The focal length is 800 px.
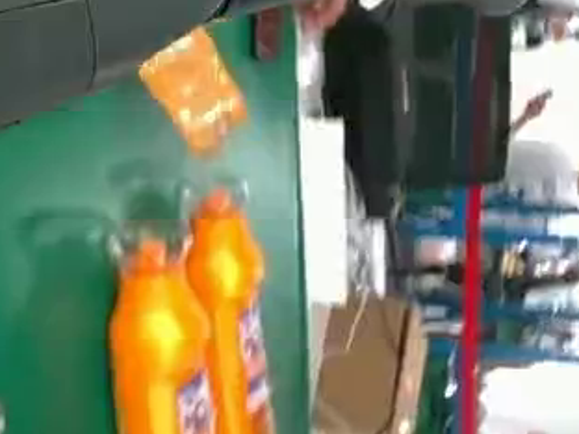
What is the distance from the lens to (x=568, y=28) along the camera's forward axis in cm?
434.0

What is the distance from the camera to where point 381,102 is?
1.18 metres

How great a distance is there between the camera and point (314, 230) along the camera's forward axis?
3.641ft

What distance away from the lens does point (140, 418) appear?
61.0 centimetres
